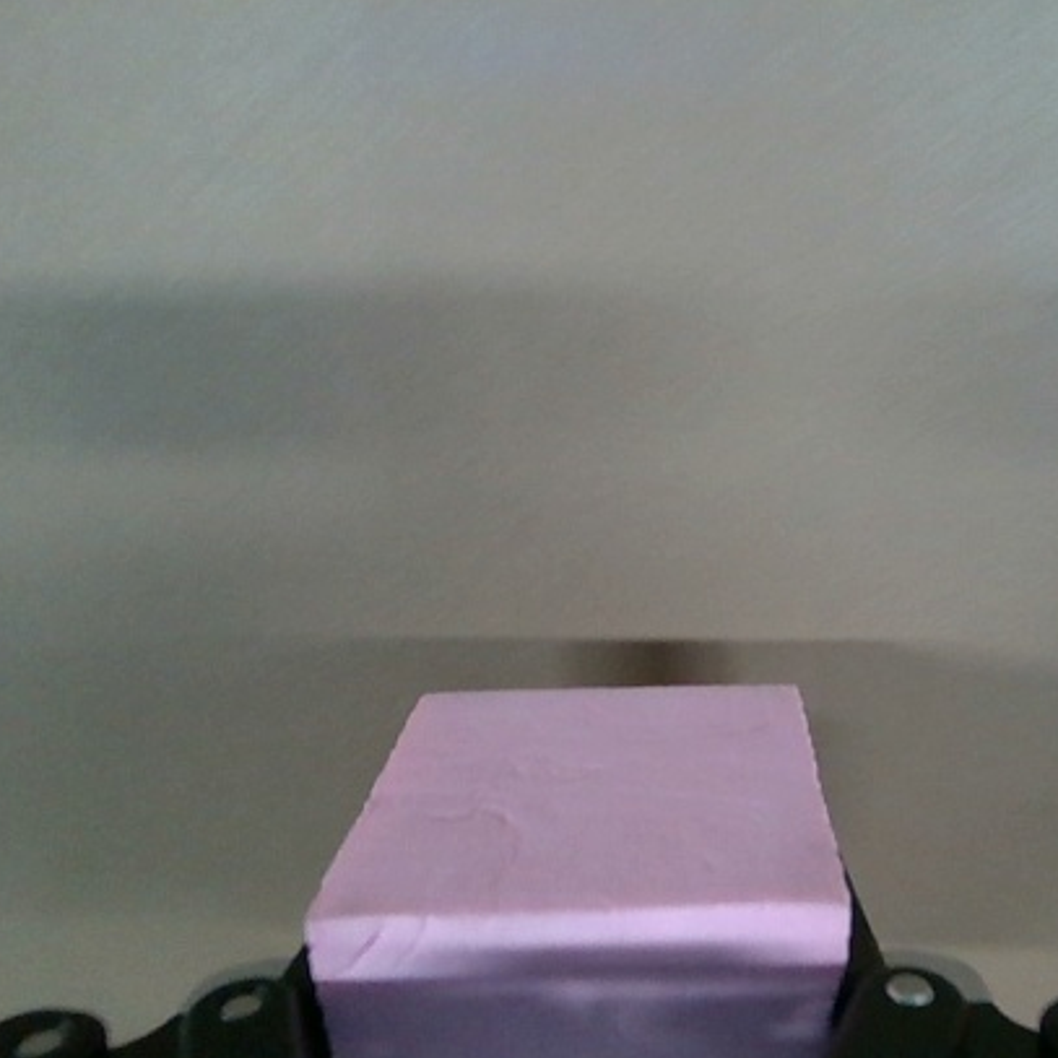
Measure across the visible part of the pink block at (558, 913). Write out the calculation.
Physical span: about 6.1 cm
Edge pixels: (310, 913), (848, 913)
Apparent span = 848 - 310 = 538 px
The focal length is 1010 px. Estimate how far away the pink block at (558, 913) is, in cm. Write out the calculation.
Distance = focal length * physical span / apparent span = 1010 * 6.1 / 538 = 11.5 cm
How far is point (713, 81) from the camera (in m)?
0.174
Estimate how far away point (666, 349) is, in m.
0.187
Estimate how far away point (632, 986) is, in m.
0.112
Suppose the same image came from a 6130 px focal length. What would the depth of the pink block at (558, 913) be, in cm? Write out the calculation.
Distance = focal length * physical span / apparent span = 6130 * 6.1 / 538 = 69.5 cm
